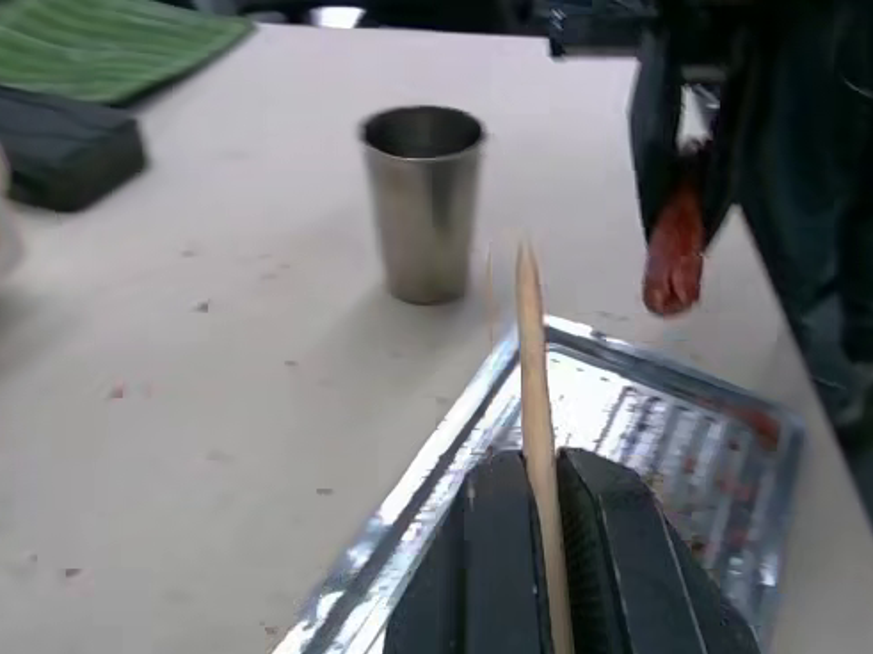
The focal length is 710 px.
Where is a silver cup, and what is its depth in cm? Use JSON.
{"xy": [424, 205], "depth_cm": 31.6}
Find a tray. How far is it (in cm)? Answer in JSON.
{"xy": [733, 518], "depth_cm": 24.8}
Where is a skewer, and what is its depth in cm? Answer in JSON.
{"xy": [536, 391], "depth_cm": 11.4}
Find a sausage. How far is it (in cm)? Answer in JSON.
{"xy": [674, 249], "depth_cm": 23.8}
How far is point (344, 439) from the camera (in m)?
0.281
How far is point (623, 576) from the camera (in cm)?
6.7
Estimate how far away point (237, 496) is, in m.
0.258
